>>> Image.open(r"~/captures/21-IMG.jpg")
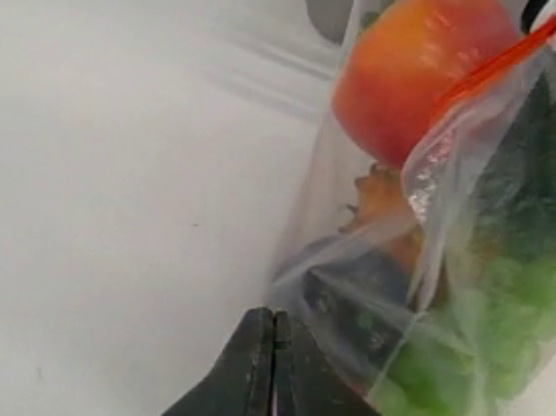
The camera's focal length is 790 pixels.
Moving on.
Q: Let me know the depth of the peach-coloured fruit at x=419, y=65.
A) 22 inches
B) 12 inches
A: B
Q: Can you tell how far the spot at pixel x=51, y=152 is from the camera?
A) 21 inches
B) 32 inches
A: A
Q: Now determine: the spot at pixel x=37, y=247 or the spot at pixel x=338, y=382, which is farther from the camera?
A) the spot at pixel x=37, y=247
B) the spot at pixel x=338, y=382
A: A
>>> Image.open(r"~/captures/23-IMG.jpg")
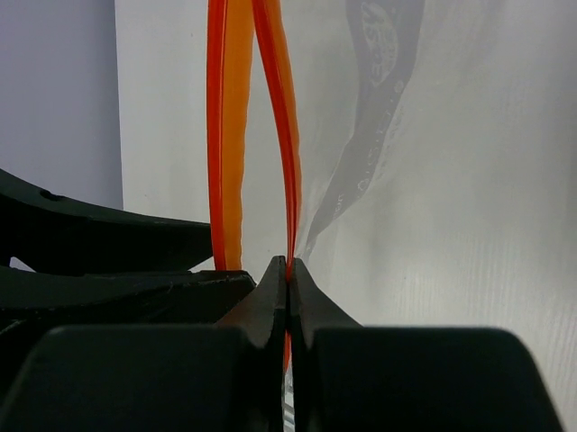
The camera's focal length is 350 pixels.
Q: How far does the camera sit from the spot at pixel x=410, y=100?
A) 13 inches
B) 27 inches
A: A
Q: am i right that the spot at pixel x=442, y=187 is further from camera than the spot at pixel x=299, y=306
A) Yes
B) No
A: A
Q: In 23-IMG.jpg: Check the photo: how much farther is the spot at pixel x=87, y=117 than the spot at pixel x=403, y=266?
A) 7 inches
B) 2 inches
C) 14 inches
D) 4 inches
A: C
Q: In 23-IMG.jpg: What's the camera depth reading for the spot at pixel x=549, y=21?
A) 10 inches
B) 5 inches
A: A
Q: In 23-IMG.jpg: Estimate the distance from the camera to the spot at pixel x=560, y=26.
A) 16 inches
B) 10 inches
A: B
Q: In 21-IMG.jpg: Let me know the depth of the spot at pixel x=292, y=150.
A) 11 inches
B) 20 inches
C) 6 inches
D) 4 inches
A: B
